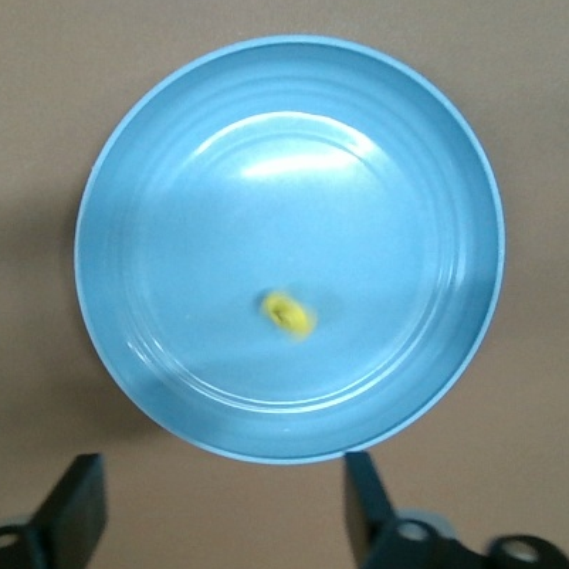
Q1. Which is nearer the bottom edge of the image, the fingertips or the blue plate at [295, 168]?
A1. The fingertips are closer to the bottom edge than the blue plate at [295, 168].

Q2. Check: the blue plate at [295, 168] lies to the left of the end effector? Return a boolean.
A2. false

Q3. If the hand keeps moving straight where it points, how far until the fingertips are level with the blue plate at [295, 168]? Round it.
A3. The blue plate at [295, 168] is 11 cm ahead.

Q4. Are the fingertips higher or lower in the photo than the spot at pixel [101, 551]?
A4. In the photo, the fingertips appear higher than the spot at pixel [101, 551].

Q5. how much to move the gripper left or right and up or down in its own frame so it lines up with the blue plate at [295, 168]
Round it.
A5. It's 3 cm right and 10 cm up.

